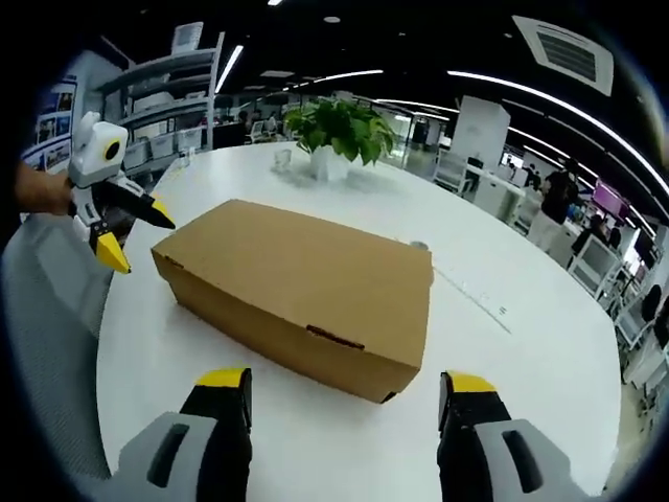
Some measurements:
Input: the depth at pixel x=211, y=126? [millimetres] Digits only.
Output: 1489
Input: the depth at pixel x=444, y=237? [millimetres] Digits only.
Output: 498
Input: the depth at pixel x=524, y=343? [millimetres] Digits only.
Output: 259
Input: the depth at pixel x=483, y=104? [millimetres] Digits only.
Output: 3303
